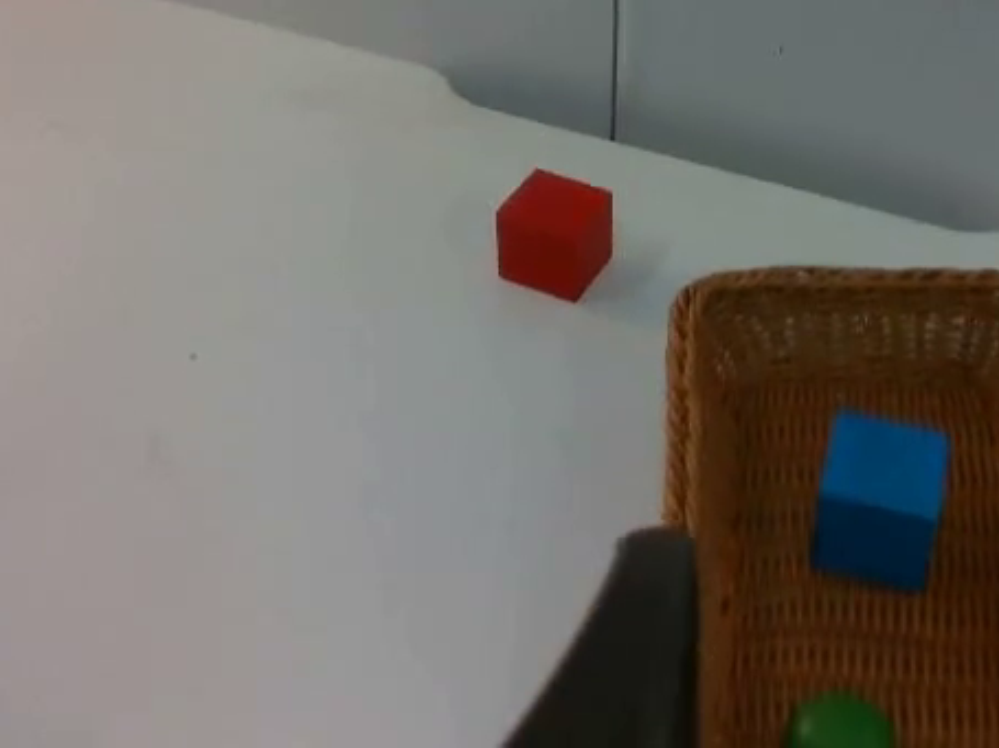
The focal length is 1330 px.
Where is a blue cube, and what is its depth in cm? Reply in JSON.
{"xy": [877, 501], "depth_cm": 55.2}
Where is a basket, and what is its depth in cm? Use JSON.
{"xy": [989, 628], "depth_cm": 57.1}
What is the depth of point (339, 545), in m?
0.60
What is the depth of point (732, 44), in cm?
81.6
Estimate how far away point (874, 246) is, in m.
0.79
